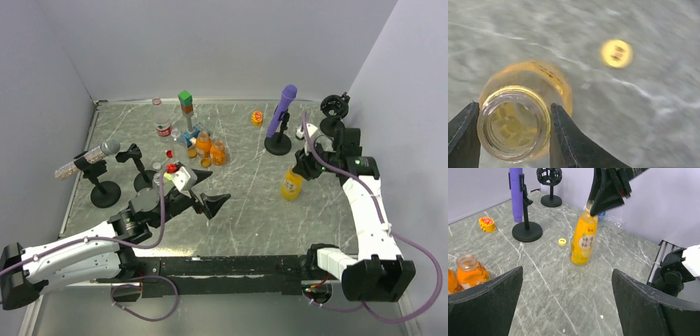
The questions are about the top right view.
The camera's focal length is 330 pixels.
### How wide does the small yellow cap at (616, 52) measure? Give it in centimeters.
4

